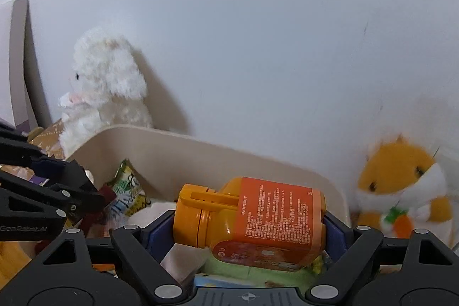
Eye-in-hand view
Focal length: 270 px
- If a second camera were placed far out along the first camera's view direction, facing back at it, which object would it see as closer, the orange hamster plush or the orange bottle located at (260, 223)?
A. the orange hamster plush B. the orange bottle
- A
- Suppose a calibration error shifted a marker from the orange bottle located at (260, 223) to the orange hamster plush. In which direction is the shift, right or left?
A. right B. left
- A
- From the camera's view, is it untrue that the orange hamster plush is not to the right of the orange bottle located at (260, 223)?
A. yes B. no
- A
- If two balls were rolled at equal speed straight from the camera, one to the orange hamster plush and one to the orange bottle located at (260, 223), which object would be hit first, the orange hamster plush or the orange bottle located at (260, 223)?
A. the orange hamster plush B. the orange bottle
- B
